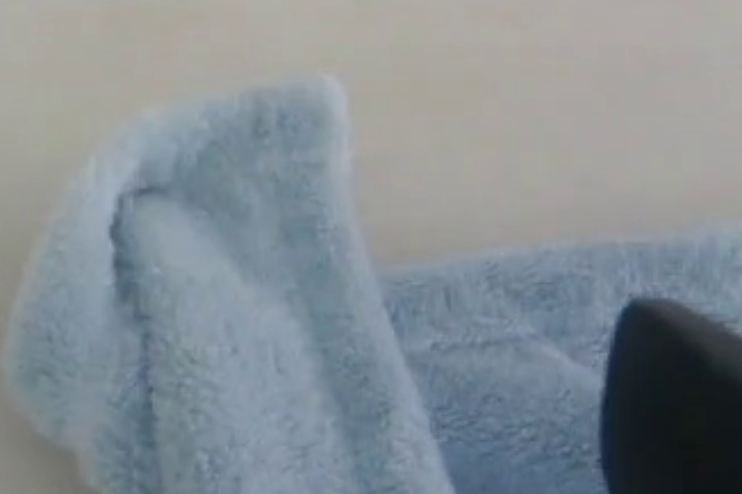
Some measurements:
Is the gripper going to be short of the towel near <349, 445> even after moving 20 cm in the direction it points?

No.

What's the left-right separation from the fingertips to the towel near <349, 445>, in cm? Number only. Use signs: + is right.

+2.3

